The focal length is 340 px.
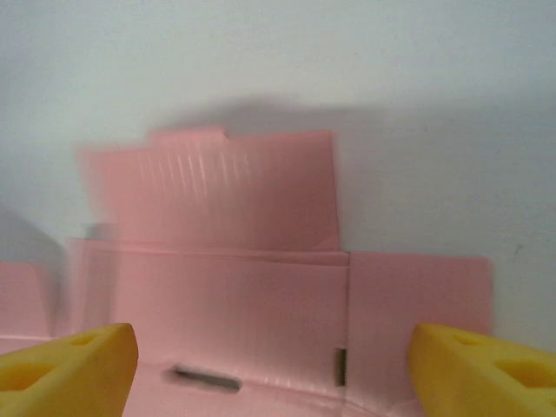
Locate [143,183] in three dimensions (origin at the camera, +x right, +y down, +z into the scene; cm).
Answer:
(-5.6, -1.0, 13.9)

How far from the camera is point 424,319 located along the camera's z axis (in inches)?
3.45

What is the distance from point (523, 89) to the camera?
0.090 meters

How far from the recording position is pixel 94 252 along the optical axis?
0.496ft

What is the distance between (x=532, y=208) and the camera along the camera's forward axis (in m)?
0.085

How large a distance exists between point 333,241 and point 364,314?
0.022 m

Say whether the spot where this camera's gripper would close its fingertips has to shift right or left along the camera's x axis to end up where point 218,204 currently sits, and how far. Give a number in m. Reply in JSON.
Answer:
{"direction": "left", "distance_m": 0.022}

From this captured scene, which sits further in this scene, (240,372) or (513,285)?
(240,372)

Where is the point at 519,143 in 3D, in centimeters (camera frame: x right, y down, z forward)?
(6.3, -1.7, 8.8)

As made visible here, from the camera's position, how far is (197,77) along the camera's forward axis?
148 millimetres

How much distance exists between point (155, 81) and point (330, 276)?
0.125 meters

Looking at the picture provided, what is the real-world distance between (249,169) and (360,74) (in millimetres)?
49

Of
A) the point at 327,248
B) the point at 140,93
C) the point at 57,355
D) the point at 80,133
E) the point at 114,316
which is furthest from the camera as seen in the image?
the point at 80,133

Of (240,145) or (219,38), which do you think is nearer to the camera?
(240,145)

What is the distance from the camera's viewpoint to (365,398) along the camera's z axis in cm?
9.1

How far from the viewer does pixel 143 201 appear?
13.7cm

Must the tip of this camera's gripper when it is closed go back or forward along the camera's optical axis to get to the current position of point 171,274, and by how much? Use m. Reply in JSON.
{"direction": "forward", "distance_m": 0.031}

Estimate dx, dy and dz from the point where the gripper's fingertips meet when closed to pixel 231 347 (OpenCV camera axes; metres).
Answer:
(-0.016, 0.010, 0.016)

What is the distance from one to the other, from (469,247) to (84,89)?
204 mm

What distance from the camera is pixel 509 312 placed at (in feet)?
0.278

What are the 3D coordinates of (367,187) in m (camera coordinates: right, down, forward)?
(0.028, -0.007, 0.106)

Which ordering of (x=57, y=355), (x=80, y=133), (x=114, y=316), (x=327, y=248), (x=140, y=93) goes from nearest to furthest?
(x=57, y=355) → (x=327, y=248) → (x=114, y=316) → (x=140, y=93) → (x=80, y=133)

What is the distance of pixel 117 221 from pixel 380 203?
0.110 metres

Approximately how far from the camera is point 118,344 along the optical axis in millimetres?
83

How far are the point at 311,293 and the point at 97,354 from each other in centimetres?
5.7

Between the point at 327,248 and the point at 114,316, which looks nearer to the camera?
the point at 327,248

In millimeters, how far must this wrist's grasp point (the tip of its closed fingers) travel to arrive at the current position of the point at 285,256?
24
